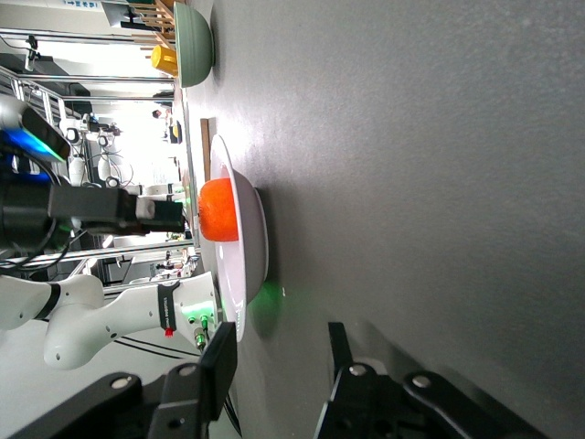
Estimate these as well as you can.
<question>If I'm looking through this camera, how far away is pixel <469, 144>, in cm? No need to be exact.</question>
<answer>About 10 cm.</answer>
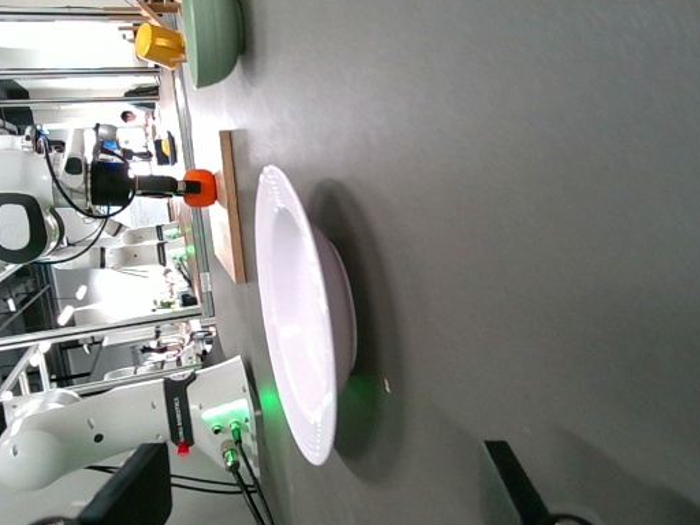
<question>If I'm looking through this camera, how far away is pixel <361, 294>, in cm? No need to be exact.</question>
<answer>About 33 cm.</answer>
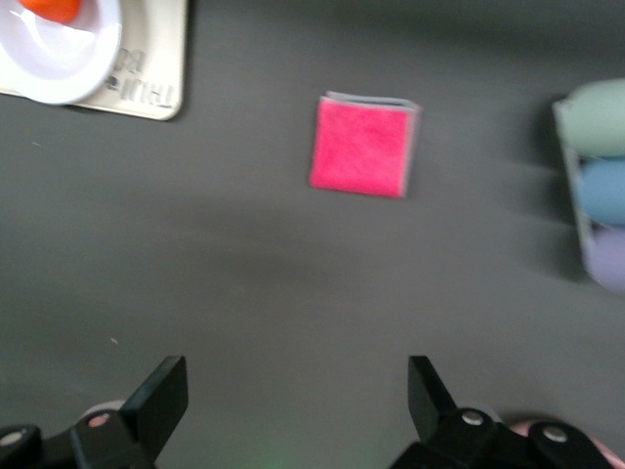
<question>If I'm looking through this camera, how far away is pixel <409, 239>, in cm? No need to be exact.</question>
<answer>About 52 cm.</answer>
